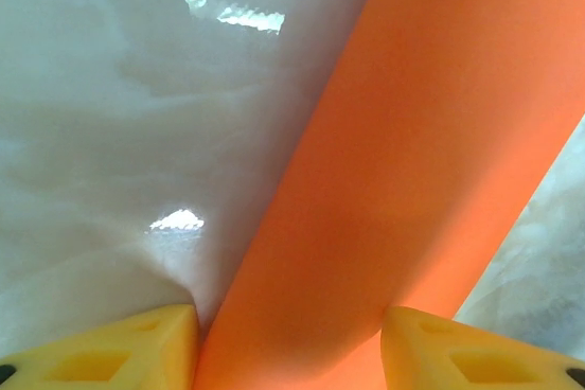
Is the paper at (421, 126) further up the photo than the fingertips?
Yes.
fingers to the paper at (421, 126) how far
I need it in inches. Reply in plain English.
The gap between the jaw tips and the paper at (421, 126) is about 2.0 in.
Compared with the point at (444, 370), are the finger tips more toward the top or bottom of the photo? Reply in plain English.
The finger tips are closer to the top edge than the point at (444, 370).
